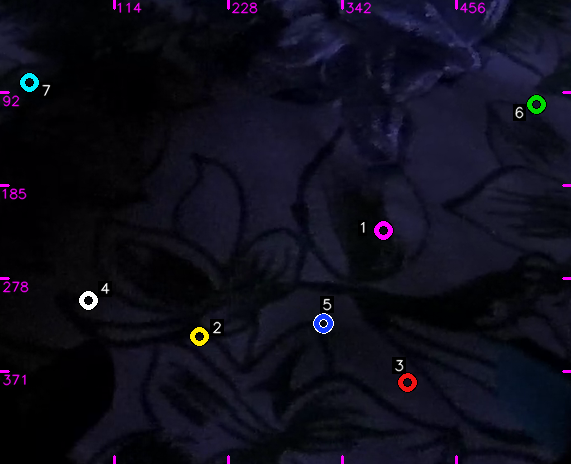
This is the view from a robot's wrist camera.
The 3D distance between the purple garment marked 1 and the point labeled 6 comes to 9.7 cm.
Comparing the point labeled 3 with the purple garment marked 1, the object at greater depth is the purple garment marked 1.
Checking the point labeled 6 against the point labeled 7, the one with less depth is the point labeled 7.
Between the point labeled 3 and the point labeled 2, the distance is 6.3 cm.
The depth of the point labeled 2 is 18.4 cm.
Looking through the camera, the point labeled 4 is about 18.7 cm away.
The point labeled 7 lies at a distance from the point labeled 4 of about 8.0 cm.
